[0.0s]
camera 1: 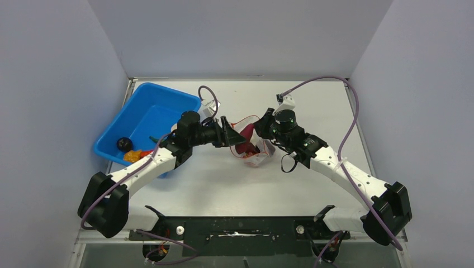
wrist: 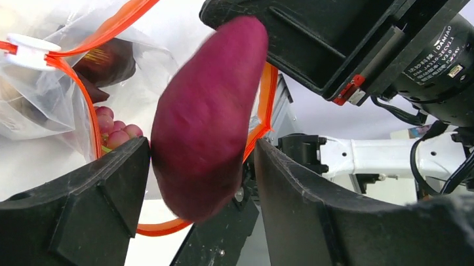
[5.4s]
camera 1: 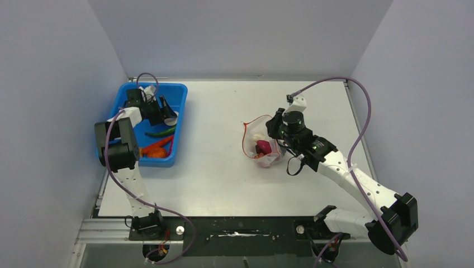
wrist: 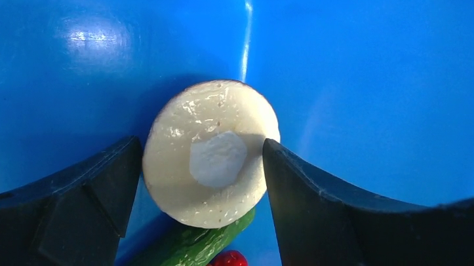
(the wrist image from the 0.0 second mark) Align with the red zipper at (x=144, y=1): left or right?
Left

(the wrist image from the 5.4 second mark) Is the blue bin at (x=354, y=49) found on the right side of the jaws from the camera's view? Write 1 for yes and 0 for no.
1

